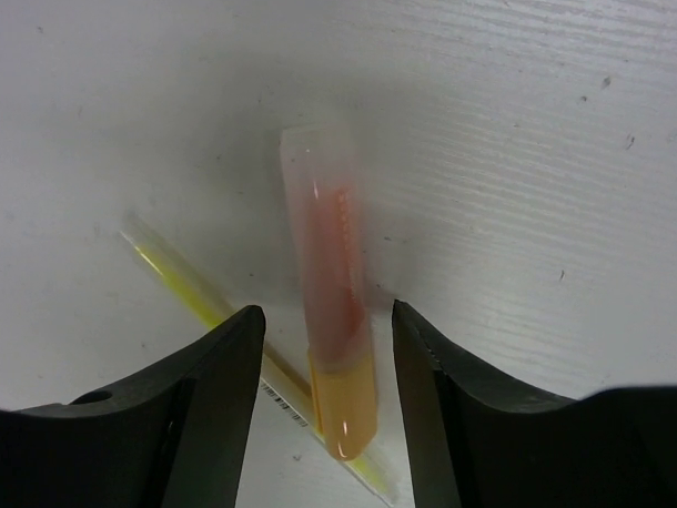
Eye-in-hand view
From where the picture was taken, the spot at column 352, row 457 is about 15.9 centimeters away.
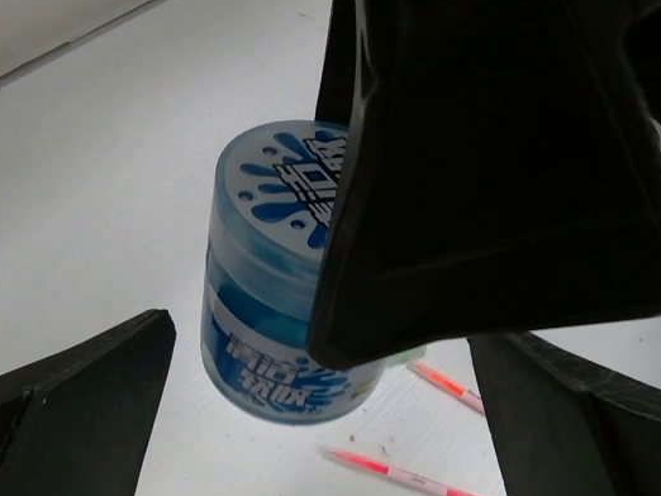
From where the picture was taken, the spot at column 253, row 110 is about 52.6 centimeters away.
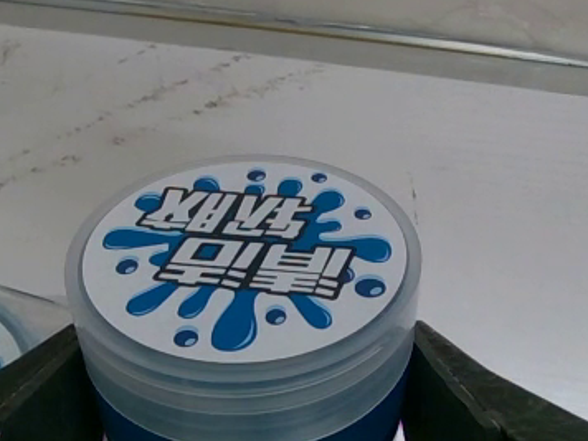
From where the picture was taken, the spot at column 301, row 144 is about 27.9 centimeters away.
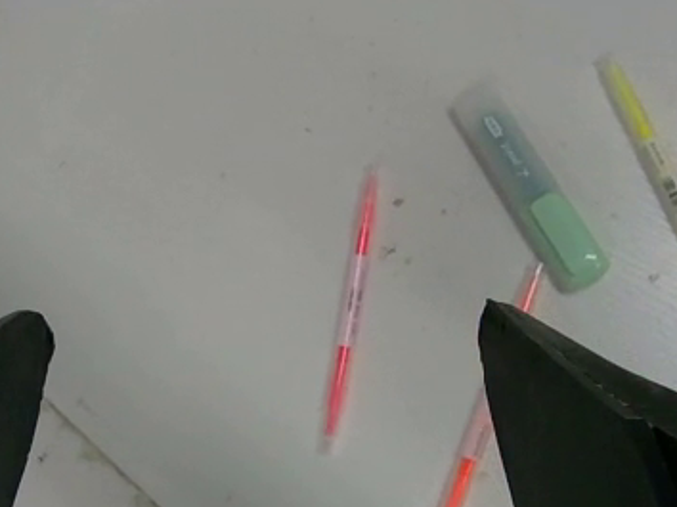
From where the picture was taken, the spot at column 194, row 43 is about 46.9 centimeters away.
